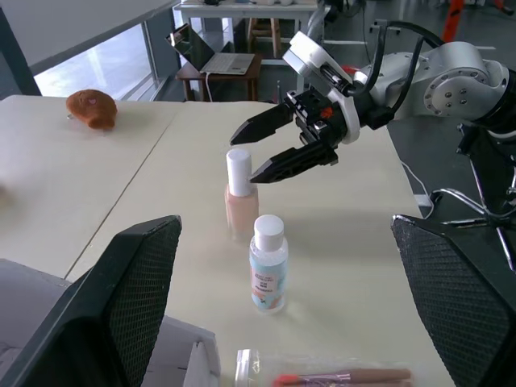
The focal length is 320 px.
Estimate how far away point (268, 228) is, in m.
0.24
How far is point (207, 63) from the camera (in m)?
1.50
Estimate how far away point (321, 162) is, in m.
0.30
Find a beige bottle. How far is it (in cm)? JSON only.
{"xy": [240, 193], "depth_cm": 31.8}
